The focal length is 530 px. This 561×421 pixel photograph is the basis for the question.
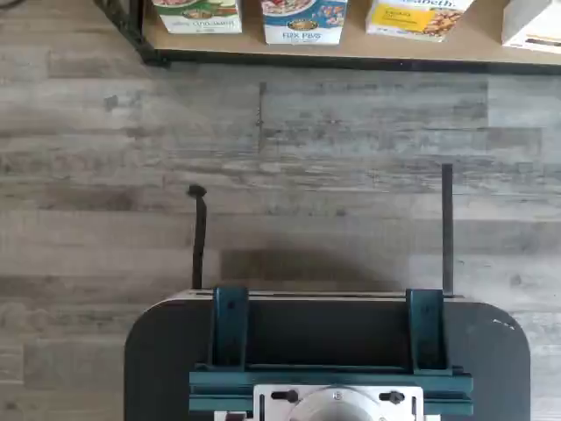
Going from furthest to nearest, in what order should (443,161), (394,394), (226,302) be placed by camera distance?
(443,161) > (226,302) > (394,394)

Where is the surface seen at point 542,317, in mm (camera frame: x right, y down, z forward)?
(467, 179, 977)

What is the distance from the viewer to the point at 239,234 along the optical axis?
3.244 ft

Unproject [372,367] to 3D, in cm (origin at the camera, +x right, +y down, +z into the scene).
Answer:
(9.5, 16.4, 59.1)

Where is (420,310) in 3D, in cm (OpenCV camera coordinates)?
(15.8, 10.8, 63.4)

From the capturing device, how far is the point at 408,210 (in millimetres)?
981

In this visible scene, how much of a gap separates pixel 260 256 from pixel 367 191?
0.766ft

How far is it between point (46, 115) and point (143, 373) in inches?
23.07

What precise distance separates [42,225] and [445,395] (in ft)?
2.557

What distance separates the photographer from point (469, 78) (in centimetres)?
98.4

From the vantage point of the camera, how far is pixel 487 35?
90.9cm

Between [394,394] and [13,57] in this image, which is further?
[13,57]

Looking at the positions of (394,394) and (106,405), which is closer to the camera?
(394,394)

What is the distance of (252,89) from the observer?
39.04 inches

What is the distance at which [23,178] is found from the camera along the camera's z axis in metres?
1.000

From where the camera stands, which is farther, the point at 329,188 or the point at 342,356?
the point at 329,188

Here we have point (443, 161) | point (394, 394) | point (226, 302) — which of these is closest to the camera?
point (394, 394)

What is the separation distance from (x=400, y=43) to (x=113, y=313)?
2.329 feet

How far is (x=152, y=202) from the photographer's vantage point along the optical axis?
0.994 m

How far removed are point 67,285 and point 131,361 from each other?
1.326ft

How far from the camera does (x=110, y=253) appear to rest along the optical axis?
0.995 m

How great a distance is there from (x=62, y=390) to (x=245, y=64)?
69.5 cm

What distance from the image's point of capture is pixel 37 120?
1.002 meters
